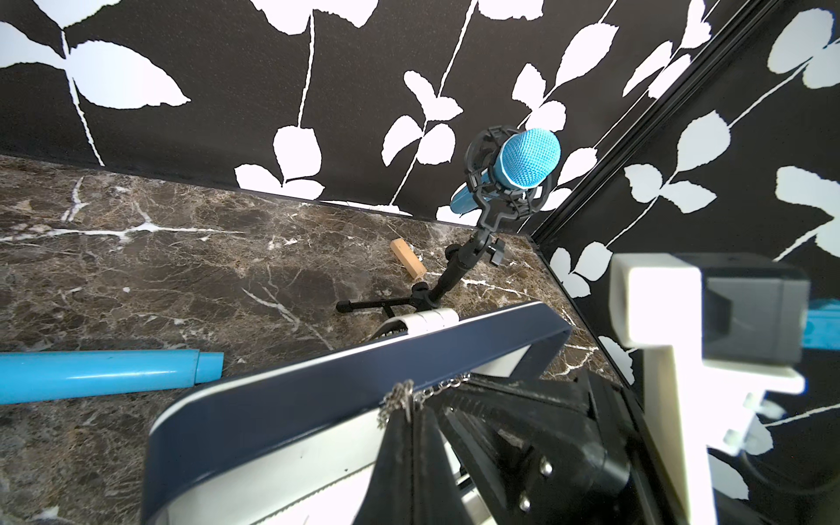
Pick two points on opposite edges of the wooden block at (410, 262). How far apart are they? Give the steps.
Real span ~ 7.8 cm
Endpoints: (393, 239), (422, 277)
Apparent span = sqrt((422 - 393)**2 + (277 - 239)**2) = 48 px
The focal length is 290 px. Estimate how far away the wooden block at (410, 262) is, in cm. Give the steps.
Distance from the camera = focal length * real span / apparent span = 290 * 7.8 / 48 = 47.1 cm
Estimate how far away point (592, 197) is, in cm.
73.7
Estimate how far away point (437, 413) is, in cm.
15.9
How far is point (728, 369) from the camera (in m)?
0.10
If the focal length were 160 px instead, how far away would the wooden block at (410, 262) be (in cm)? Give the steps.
Distance from the camera = focal length * real span / apparent span = 160 * 7.8 / 48 = 26.0 cm
